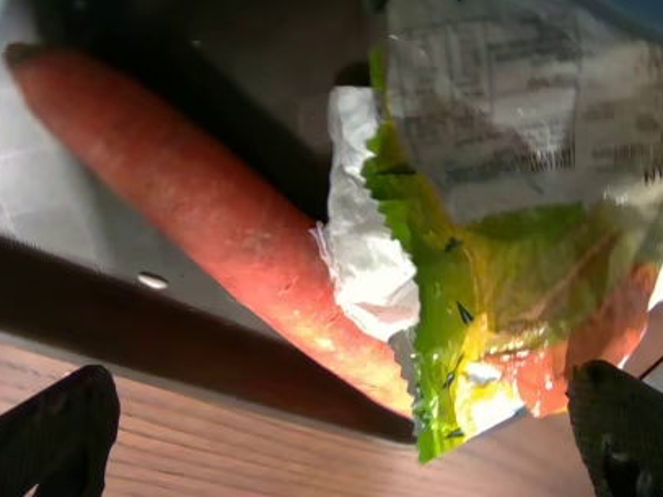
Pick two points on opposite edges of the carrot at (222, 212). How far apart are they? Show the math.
Physical size ≈ 2.0 cm
Edge pixels: (189, 253), (255, 174)
Size in pixels = √((255 - 189)² + (253 - 174)²) = 103 px
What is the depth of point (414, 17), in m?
0.100
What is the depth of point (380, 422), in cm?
16.1
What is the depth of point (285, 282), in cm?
10.7
